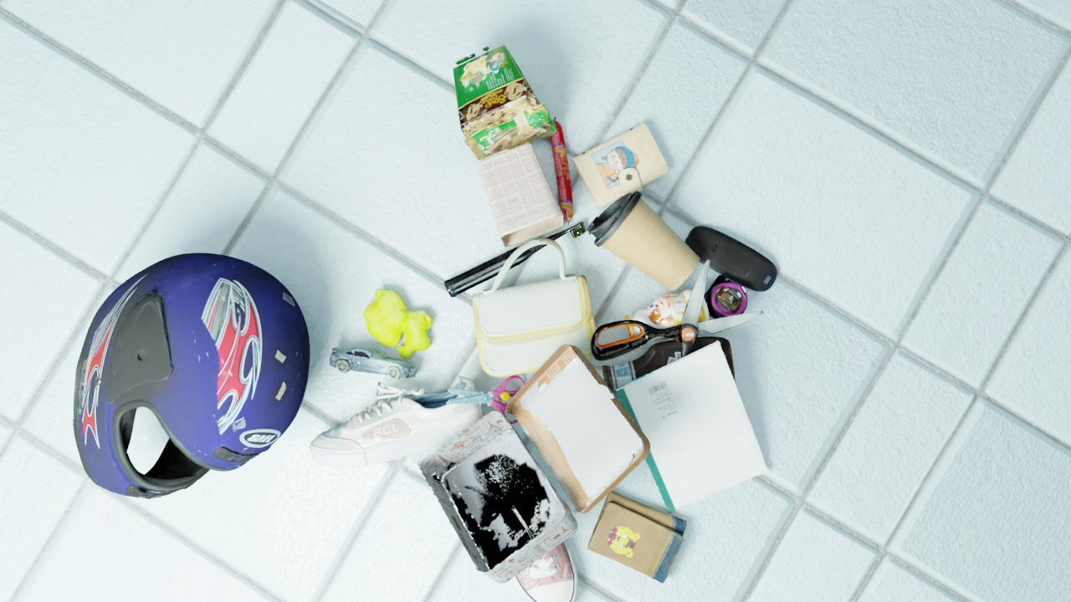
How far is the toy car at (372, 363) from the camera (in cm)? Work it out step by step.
Opposite edges: (329, 358), (417, 368)
Actual span across the view: about 12.2 cm
Span in pixels = sqrt((417 - 329)^2 + (368 - 358)^2) = 89 px
Focal length: about 770 px
Depth = focal length * actual span / span in pixels = 770 * 12.2 / 89 = 105.6 cm
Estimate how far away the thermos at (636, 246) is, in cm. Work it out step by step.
Opposite edges: (607, 206), (681, 288)
Actual span across the view: about 14.9 cm
Span in pixels = sqrt((681 - 607)^2 + (288 - 206)^2) = 110 px
Depth = focal length * actual span / span in pixels = 770 * 14.9 / 110 = 104.3 cm
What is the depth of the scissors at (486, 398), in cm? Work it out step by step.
Opposite edges: (449, 400), (524, 385)
Actual span across the view: about 10.3 cm
Span in pixels = sqrt((524 - 449)^2 + (400 - 385)^2) = 76 px
Depth = focal length * actual span / span in pixels = 770 * 10.3 / 76 = 104.4 cm
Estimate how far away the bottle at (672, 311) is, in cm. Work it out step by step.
Opposite edges: (625, 318), (705, 303)
Actual span across the view: about 11.2 cm
Span in pixels = sqrt((705 - 625)^2 + (318 - 303)^2) = 81 px
Depth = focal length * actual span / span in pixels = 770 * 11.2 / 81 = 106.5 cm
